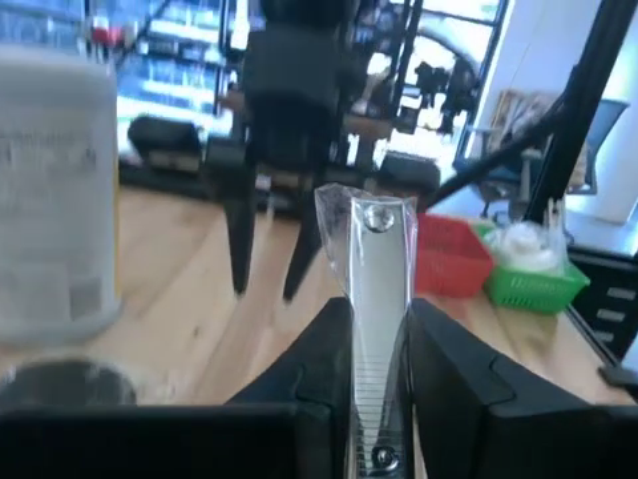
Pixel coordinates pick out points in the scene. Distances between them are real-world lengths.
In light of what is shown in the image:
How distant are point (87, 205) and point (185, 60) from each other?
13.351 ft

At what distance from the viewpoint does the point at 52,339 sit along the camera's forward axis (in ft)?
1.14

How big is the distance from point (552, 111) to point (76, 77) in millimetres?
589

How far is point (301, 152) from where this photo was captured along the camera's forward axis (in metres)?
0.26

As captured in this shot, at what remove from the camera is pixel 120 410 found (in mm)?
35

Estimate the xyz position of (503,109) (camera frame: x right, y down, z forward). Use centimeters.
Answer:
(152.1, -106.9, 346.5)

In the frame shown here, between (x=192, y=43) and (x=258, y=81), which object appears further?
(x=192, y=43)

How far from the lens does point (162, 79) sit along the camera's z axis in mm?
4042

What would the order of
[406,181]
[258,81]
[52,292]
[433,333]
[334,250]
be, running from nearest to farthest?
[433,333] < [334,250] < [258,81] < [406,181] < [52,292]

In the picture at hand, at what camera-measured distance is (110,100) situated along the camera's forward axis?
0.32 meters

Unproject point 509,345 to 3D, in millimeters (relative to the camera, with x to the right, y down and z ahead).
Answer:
(206, 114, 451)

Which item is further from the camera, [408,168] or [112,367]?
[112,367]

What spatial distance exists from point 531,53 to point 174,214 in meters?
4.10

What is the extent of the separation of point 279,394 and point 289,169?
213 mm

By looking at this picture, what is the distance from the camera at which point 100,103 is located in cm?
30.9

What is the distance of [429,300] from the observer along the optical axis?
1.699 feet

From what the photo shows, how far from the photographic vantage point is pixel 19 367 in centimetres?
32.4
